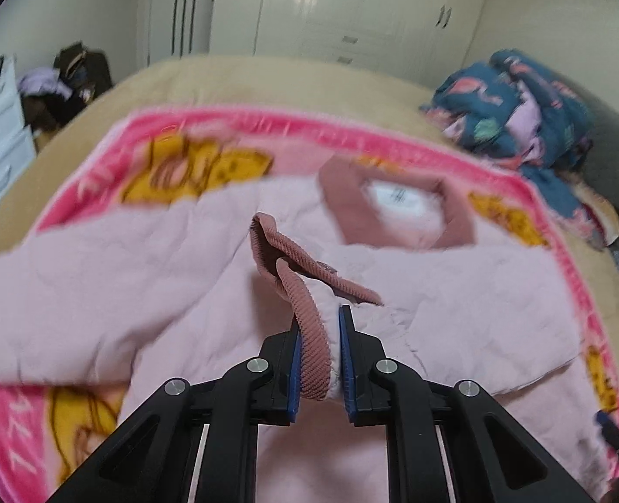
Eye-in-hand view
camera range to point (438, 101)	884 mm
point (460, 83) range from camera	766 mm
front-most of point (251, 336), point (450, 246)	point (251, 336)
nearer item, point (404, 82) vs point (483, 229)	point (483, 229)
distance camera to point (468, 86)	726 mm
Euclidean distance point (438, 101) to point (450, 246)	910 mm
